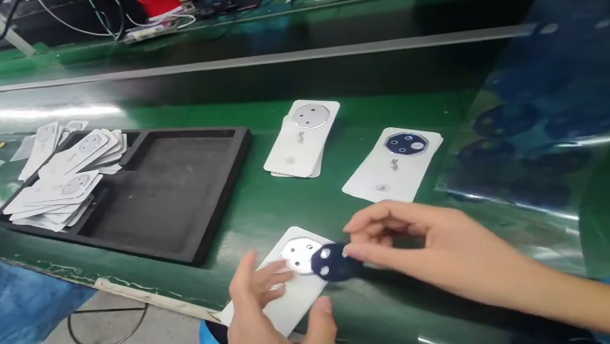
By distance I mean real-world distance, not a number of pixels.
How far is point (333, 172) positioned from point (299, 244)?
14.8 cm

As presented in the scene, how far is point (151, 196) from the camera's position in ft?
1.24

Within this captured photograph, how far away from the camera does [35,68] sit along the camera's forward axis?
1.08 metres

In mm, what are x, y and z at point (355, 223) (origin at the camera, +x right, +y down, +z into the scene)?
(42, 59, 231)

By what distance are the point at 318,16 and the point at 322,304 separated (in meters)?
1.02

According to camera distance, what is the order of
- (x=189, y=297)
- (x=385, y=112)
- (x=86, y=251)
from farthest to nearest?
(x=385, y=112) > (x=86, y=251) > (x=189, y=297)

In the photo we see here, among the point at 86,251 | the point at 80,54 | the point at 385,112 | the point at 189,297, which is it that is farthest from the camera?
the point at 80,54

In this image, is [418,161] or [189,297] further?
[418,161]

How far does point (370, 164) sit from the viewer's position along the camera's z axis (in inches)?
15.47

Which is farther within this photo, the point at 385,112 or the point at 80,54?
the point at 80,54

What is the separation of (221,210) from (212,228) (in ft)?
0.12

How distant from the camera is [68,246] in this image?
0.34 meters

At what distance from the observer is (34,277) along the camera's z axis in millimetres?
484

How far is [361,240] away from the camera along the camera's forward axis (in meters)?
0.24

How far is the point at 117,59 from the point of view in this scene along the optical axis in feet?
3.32

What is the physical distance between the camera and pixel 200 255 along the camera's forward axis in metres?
0.29

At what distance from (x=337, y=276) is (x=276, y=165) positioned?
223 mm

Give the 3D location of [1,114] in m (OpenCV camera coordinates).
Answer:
(-1.015, -0.268, 0.680)

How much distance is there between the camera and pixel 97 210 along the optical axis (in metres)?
0.37

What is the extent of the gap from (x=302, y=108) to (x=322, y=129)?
2.39 inches

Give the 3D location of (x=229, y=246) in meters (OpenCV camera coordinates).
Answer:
(-0.101, 0.133, 0.322)

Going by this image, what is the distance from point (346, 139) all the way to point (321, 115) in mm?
65
